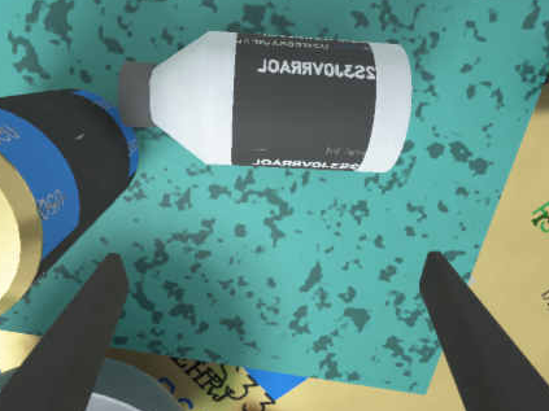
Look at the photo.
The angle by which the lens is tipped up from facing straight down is 19 deg.
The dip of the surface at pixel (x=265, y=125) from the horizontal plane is 13 deg.
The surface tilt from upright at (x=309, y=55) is 42 deg.
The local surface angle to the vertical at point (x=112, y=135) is 0 deg.
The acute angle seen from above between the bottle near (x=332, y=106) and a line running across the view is 4 deg.
